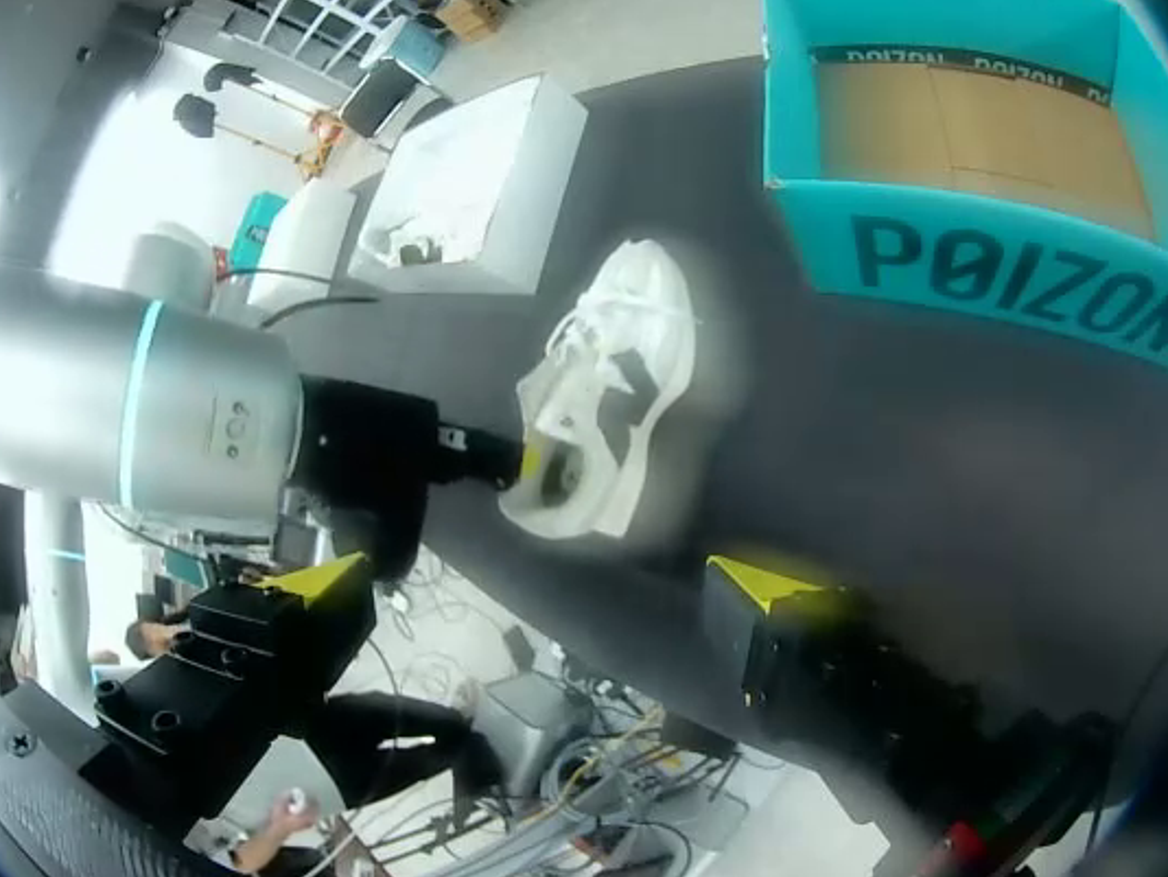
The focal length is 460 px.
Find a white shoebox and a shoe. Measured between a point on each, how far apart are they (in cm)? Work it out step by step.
White shoebox: pixel (462, 215), depth ~ 65.5 cm
Shoe: pixel (617, 359), depth ~ 38.5 cm
Gap across the image ~ 30.4 cm
Depth gap = 65.5 - 38.5 = 27.0 cm
Straight-line distance = sqrt(gap across the image**2 + depth gap**2) = sqrt(30.4**2 + 27.0**2) = 40.7 cm
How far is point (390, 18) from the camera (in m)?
2.812
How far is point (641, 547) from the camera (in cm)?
40.6
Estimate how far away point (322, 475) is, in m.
0.205
